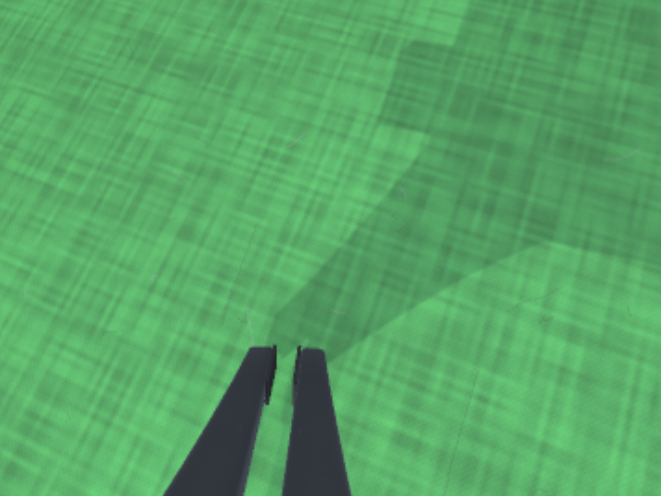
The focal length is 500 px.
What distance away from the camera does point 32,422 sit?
0.14 m

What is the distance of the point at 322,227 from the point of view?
0.477 ft

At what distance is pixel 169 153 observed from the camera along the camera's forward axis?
15.8 cm

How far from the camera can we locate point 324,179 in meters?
0.15

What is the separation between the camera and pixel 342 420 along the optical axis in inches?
5.22

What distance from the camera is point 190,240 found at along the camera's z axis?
0.15 m

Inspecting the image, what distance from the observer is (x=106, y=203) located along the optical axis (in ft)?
0.51

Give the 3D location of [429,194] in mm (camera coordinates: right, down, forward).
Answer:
(29, -16, 143)

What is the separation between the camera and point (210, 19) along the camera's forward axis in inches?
6.63

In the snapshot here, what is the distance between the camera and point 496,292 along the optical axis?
13.5 centimetres
